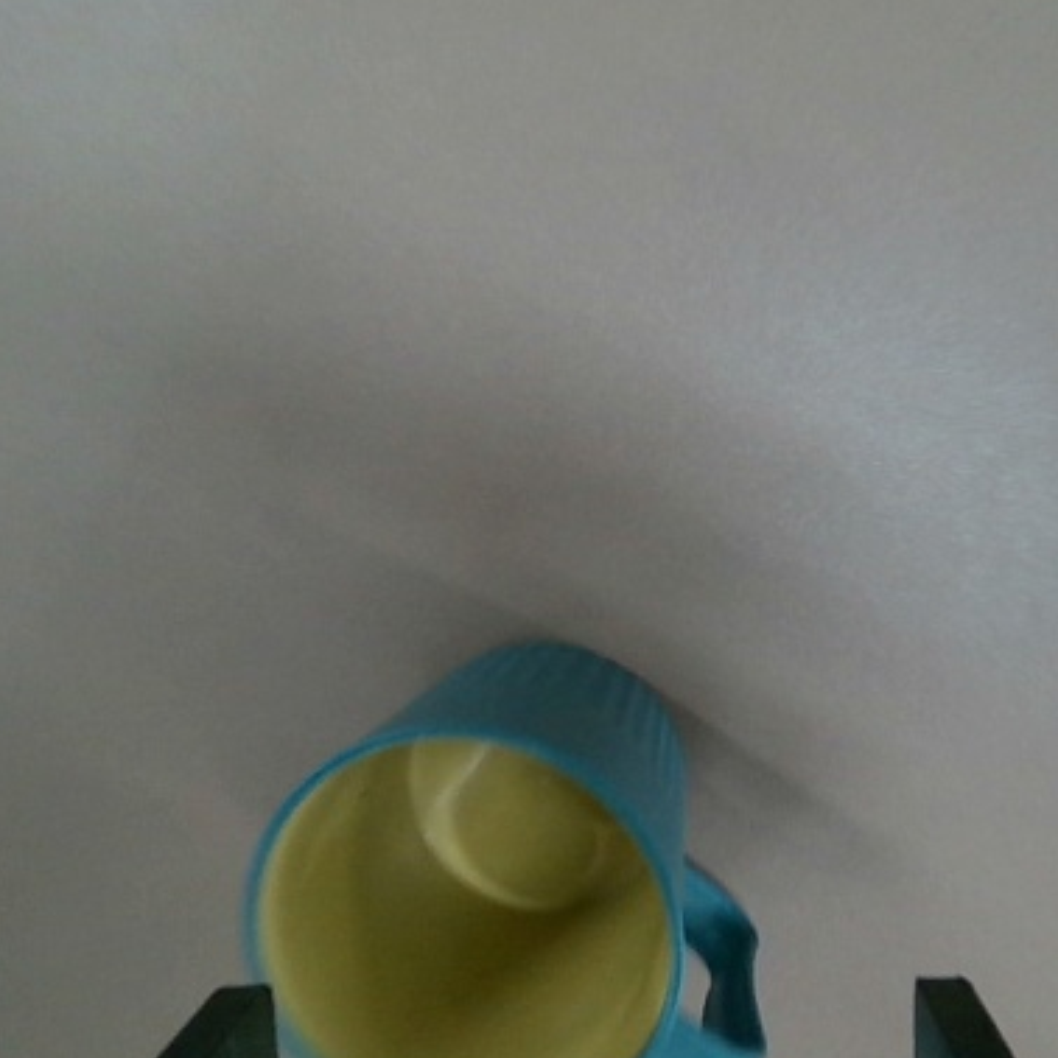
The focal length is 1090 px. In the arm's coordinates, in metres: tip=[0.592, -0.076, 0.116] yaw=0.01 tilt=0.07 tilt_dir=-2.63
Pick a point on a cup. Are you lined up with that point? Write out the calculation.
Cup: pixel (477, 911)
Where the gripper would land: (648, 768)
Gap right in the image ≈ -0.044 m
Gap up in the image ≈ -0.036 m
Image right, in the arm's axes = (cos(yaw), sin(yaw)) = (cos(0.01), sin(0.01)) = (1.000, 0.010)
Image up, in the arm's axes = (-sin(yaw), cos(yaw)) = (-0.010, 1.000)
Move = gap right × image right + gap up × image up = -0.044 × (1.000, 0.010) + (-0.036) × (-0.010, 1.000) = (-0.044, -0.036) m
Goal = tip + move = (0.592, -0.076) + (-0.044, -0.036) = (0.548, -0.112) m
Distance to move = √((-0.044)² + (-0.036)²) = 0.057 m
Lined up (within 0.02 m)? 0.057 ≥ 0.02, so no
